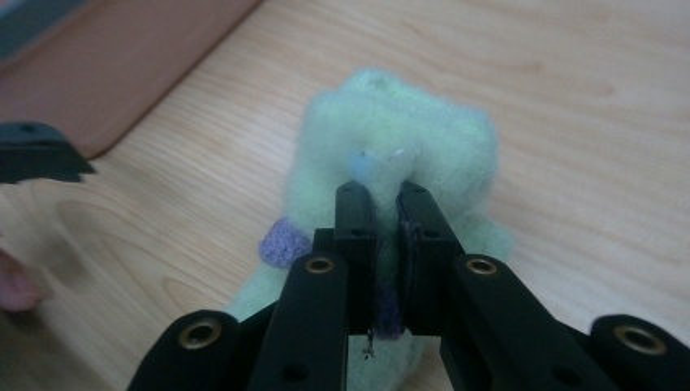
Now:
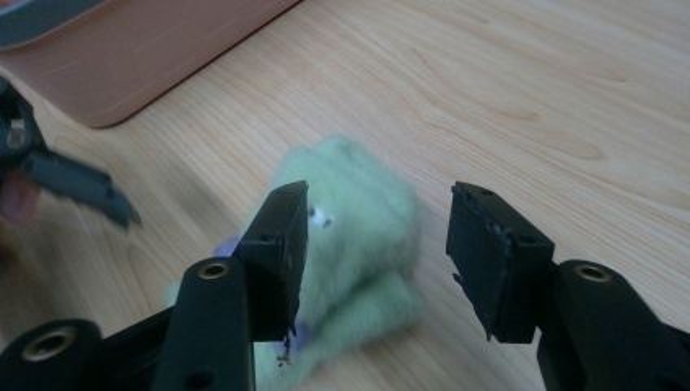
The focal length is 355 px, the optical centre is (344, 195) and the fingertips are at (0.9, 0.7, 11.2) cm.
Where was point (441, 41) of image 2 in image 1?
[427, 10]
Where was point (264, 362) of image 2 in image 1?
[355, 356]
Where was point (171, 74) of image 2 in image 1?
[156, 85]
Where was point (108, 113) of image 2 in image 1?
[95, 140]
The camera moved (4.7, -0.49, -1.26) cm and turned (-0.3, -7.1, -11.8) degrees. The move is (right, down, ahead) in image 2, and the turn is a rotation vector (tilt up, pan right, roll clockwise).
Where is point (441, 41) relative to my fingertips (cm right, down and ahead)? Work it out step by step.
Match in image 1: (427, 10)
Lens distortion: small
Corrected for the turn = (427, 10) rotated by (0.3, 7.1, 11.8) degrees = (514, 26)
Disparity in x = 514 - 441 = 73 px
Pixels from centre = 514 - 344 = 170 px
Depth = (focal length · move right - pixels from centre · move ahead) / disparity = (355 · 4.7 - 170 · (-1.26)) / 73 = (1668.5 - (-214.2)) / 73 = 1882.7 / 73 = 25.8 cm
Right of the camera = (x - centre x) · depth / focal length = (441 - 344) · 25.8 / 355 = 7.0 cm
Down from the camera = (y - centre y) · depth / focal length = (41 - 195) · 25.8 / 355 = -11.2 cm
From the fingertips = (right, down, depth) - fingertips = (7.0, -11.2, 25.8) - (0.9, 0.7, 11.2) = (6.1, -11.9, 14.6) cm
Would the fingertips close on that exact spot? no
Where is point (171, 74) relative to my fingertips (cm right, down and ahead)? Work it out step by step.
Match in image 1: (156, 85)
Lens distortion: small
Corrected for the turn = (156, 85) rotated by (0.3, 7.1, 11.8) degrees = (233, 59)
Disparity in x = 233 - 171 = 62 px
Pixels from centre = 233 - 344 = -111 px
Depth = (focal length · move right - pixels from centre · move ahead) / disparity = (355 · 4.7 - (-111) · (-1.26)) / 62 = (1668.5 - 139.86) / 62 = 1528.64 / 62 = 24.7 cm
Right of the camera = (x - centre x) · depth / focal length = (171 - 344) · 24.7 / 355 = -12.0 cm
Down from the camera = (y - centre y) · depth / focal length = (74 - 195) · 24.7 / 355 = -8.4 cm
From the fingertips = (right, down, depth) - fingertips = (-12.0, -8.4, 24.7) - (0.9, 0.7, 11.2) = (-12.9, -9.1, 13.5) cm
Would the fingertips close on that exact spot? no
